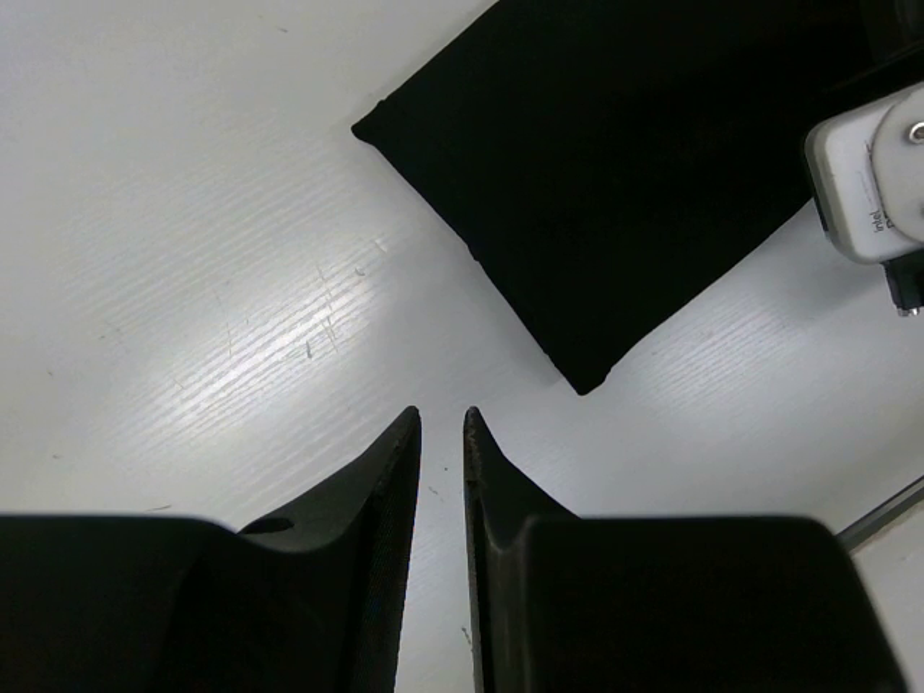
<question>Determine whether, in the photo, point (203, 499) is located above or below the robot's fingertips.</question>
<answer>Point (203, 499) appears below the robot's fingertips in the photo.</answer>
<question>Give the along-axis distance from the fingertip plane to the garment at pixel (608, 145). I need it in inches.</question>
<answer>Measured along the approach axis, the fingertips are short of the garment by 7.5 in.</answer>
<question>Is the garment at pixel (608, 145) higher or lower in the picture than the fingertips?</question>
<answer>The garment at pixel (608, 145) is higher in the picture.</answer>
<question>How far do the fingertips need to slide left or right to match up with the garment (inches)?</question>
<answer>For the fingers to line up with the garment, the hand should shift 3.2 in to the right.</answer>
